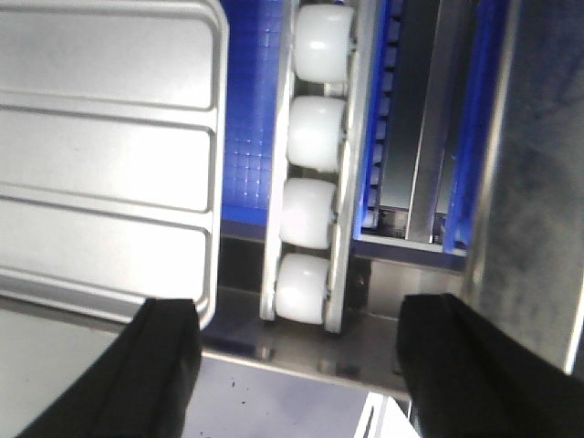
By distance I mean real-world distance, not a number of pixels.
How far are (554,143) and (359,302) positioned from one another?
11.5cm

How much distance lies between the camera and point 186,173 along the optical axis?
18.9 cm

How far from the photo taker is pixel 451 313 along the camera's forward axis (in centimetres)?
9.9

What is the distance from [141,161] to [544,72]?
6.01 inches

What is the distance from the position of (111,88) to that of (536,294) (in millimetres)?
179

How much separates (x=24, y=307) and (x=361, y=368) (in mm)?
162

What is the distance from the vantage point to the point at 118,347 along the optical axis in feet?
0.29

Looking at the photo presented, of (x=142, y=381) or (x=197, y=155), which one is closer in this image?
(x=142, y=381)

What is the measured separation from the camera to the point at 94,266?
20.7 cm

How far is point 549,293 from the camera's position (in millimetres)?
141

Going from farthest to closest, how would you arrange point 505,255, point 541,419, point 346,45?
point 346,45
point 505,255
point 541,419

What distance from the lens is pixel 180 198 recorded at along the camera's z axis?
191mm

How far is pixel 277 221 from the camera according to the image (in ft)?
0.66

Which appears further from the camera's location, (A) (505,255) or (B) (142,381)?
(A) (505,255)

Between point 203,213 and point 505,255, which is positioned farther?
point 203,213

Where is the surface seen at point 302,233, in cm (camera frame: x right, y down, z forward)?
(0.5, 1.3, 20.0)

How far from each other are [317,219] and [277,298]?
0.136 feet

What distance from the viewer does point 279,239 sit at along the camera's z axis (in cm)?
20.7

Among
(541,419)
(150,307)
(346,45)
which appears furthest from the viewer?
(346,45)

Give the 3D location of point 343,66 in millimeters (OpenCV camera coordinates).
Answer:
(21, -56, 182)

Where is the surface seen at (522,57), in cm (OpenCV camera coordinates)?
(6.8, -4.4, 13.4)

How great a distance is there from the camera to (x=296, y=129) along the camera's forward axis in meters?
0.19

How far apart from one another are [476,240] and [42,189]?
0.19 m
